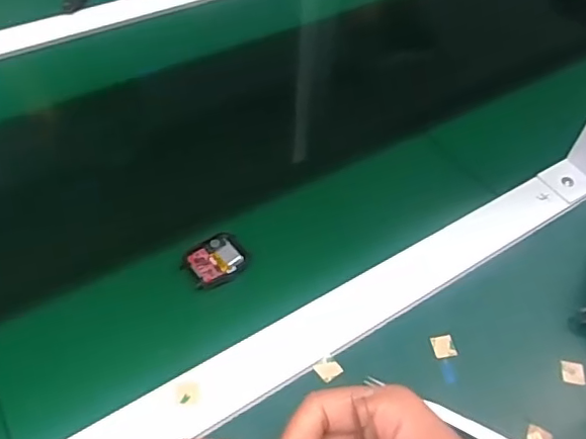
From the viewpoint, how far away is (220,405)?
0.37m

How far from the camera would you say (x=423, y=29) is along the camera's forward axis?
4.882 feet

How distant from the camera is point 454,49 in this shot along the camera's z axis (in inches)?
65.12

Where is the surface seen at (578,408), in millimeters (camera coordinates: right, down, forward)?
(197, 129, 396)

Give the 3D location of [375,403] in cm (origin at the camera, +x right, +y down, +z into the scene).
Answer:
(4.1, 8.9, 28.3)

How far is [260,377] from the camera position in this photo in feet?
1.25

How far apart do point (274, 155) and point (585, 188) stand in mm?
678

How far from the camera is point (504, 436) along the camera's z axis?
36.8cm

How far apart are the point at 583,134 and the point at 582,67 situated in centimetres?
6.1

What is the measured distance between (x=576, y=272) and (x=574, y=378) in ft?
0.31

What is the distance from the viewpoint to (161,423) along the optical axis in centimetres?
36.2

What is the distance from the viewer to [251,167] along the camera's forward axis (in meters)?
1.12

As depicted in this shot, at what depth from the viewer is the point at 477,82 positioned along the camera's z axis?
64.45 inches

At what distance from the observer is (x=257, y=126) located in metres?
1.09

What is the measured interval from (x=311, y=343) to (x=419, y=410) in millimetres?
127

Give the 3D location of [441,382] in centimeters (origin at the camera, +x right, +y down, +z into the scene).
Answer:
(10.1, 10.9, 39.0)
